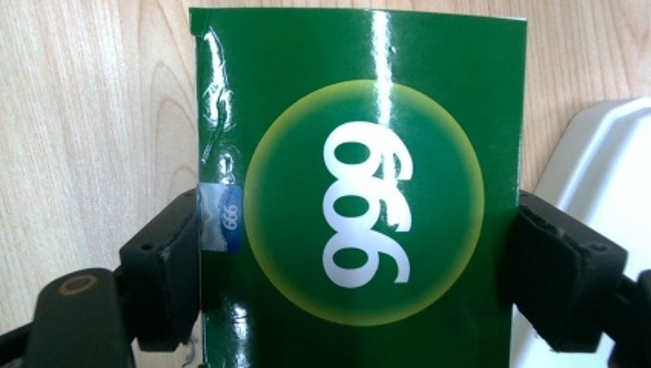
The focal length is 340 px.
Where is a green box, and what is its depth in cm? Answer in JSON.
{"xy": [360, 101], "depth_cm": 6.3}
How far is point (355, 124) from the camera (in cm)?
6.3
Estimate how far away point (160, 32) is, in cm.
14.0
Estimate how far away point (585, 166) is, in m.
0.141
